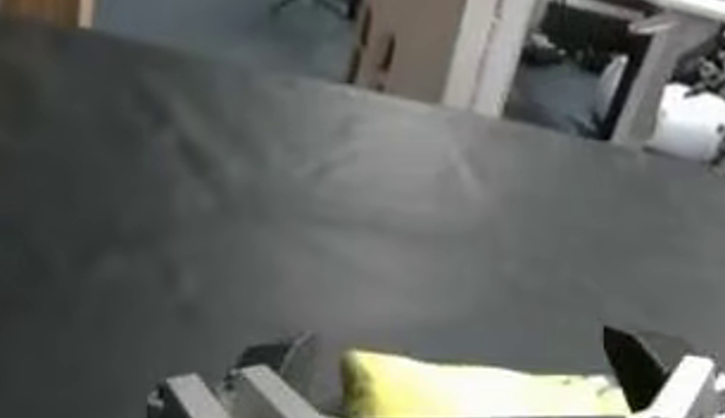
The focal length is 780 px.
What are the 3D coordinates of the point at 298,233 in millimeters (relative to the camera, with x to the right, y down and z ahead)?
(-31, 12, 401)

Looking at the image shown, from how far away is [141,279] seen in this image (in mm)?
346

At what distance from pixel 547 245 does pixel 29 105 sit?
0.998 ft

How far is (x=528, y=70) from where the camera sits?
3.489 meters

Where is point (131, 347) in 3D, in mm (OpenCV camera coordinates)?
(-87, 52, 310)

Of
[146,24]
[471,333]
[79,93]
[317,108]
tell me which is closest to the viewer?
[471,333]

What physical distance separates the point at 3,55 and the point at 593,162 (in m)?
0.405

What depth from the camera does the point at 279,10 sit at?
3.370 meters

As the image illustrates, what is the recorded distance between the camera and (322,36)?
10.523 ft

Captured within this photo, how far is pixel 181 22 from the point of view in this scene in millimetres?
2957

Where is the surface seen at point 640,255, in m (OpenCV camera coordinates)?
(0.171, 0.028, 0.469)

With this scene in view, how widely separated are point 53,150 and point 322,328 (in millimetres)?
180

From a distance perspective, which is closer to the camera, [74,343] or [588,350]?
[74,343]

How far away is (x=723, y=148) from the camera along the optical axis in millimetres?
2834

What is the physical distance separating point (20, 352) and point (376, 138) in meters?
0.279

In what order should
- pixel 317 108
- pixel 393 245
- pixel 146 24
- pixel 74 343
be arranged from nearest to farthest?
pixel 74 343 → pixel 393 245 → pixel 317 108 → pixel 146 24

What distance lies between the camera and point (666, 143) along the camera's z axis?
2798 mm

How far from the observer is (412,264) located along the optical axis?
402mm

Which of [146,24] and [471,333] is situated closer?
[471,333]

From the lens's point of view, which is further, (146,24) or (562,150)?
(146,24)

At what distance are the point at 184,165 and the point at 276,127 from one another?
8.3cm

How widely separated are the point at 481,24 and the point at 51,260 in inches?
37.59

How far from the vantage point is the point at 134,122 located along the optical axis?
46.2 centimetres
